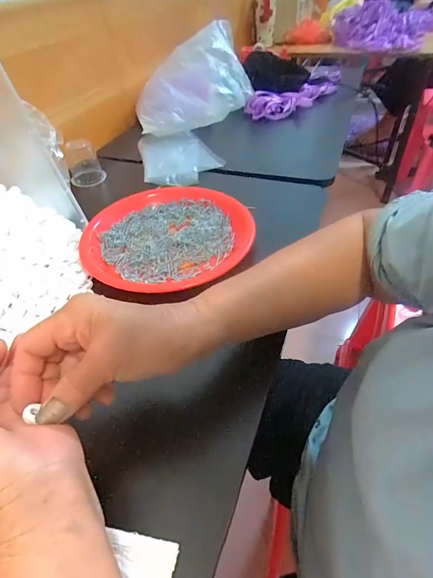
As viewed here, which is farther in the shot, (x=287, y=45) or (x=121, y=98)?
(x=287, y=45)

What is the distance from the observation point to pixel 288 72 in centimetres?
92.7

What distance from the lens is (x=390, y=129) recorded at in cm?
210.1

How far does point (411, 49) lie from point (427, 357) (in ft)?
5.674

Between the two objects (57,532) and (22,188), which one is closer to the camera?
(57,532)

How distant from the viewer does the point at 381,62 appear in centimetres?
155.2

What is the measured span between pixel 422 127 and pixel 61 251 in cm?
188.8

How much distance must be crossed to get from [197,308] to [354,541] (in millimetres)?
198

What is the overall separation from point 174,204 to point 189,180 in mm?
90

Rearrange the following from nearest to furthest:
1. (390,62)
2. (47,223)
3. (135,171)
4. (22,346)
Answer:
(22,346), (47,223), (135,171), (390,62)

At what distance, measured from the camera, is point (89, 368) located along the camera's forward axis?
21.6cm

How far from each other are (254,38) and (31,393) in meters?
1.595

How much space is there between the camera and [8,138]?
0.426 m

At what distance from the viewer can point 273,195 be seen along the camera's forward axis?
0.610 metres

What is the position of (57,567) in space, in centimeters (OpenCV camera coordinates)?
(-7.5, 13.1, 15.9)

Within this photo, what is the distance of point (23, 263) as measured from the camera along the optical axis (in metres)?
0.415

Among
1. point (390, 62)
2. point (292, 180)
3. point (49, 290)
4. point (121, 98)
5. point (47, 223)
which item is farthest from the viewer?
point (390, 62)

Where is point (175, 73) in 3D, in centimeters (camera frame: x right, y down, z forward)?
(-9.0, -46.9, 73.5)

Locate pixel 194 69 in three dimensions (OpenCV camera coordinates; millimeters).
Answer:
(-49, -481, 741)

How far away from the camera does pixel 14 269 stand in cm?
40.5

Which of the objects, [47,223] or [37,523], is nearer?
[37,523]

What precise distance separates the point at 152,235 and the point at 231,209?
4.93 inches

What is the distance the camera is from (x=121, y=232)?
0.486m
